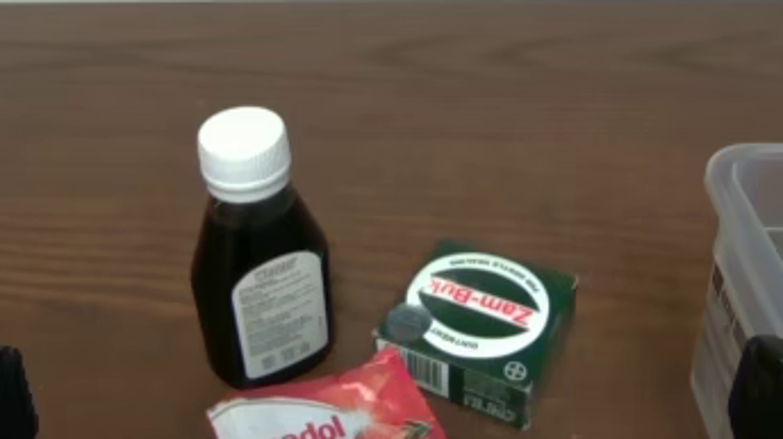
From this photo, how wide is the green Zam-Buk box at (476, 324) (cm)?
~6.2 cm.
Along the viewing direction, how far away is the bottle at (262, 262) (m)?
~0.257 m.
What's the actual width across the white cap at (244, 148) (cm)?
~3.0 cm.
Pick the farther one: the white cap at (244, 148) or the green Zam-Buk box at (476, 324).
The green Zam-Buk box.
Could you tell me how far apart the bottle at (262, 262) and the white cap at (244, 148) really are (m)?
~0.043 m.
